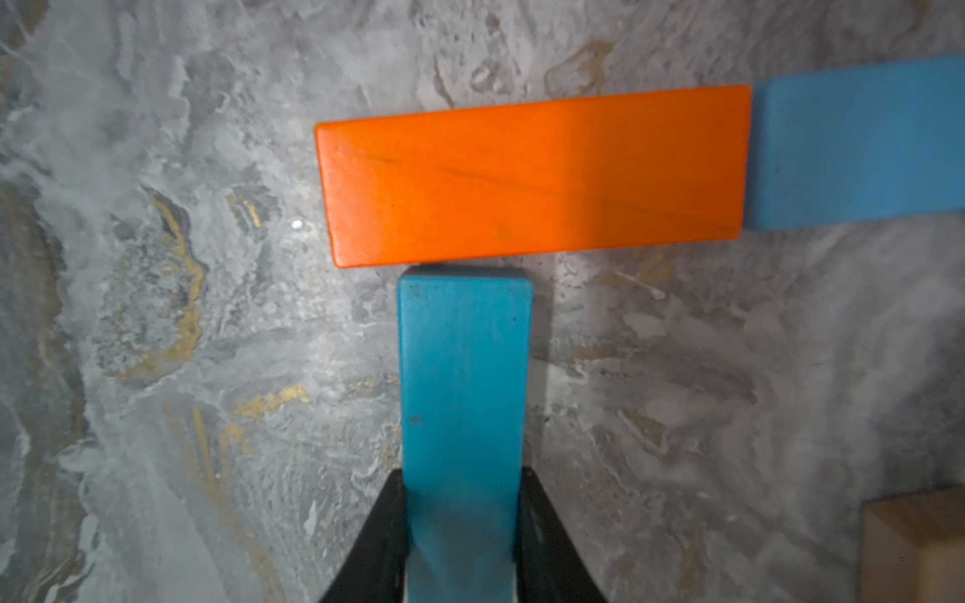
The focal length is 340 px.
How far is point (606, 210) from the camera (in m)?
0.071
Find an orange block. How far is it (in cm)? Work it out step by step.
Location: (614, 170)
Opposite edges: (324, 194), (746, 160)
Apparent size = sqrt((746 - 324)**2 + (194 - 160)**2) = 423 px
Real size ~ 8.8 cm
Distance = focal length * real size / apparent size = 340 * 8.8 / 423 = 7.1 cm
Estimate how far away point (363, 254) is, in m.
0.075
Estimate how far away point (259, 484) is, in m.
0.103
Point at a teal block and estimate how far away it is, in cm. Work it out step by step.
Location: (464, 308)
Opposite edges: (402, 434), (522, 434)
Apparent size = 522 - 402 = 120 px
Real size ~ 2.9 cm
Distance = focal length * real size / apparent size = 340 * 2.9 / 120 = 8.2 cm
